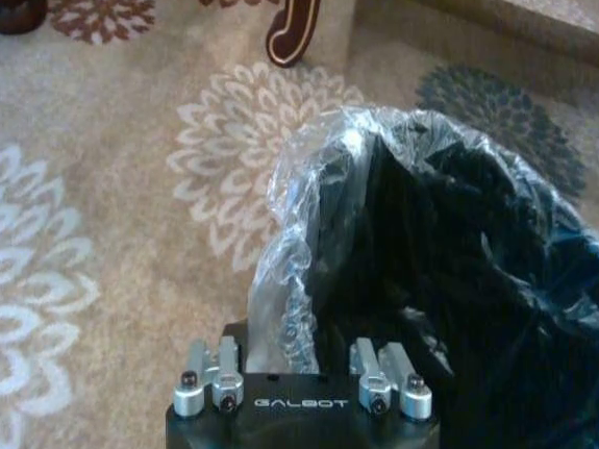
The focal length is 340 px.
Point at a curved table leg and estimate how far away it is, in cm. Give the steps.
Pixel: (291, 32)
Edges: (281, 11), (316, 22)
Apparent size = √((316 − 281)² + (22 − 11)²) = 37 px
Physical size ≈ 7.2 cm
Depth = focal length × physical size ÷ apparent size = 340 × 7.2 ÷ 37 = 66.2 cm
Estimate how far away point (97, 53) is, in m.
0.659
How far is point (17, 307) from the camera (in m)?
0.410
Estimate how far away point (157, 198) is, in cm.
52.2
